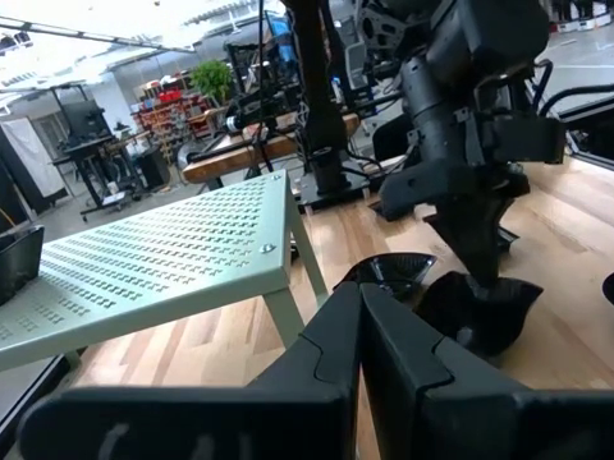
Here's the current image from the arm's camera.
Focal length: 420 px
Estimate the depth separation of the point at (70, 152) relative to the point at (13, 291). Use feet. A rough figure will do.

12 feet

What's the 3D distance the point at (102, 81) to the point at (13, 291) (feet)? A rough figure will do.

17 feet

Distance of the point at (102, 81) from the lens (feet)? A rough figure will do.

15 feet

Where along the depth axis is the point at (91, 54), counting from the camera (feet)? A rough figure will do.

15 feet

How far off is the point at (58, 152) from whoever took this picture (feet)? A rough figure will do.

15 feet

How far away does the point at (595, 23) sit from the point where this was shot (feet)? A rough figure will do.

13 feet

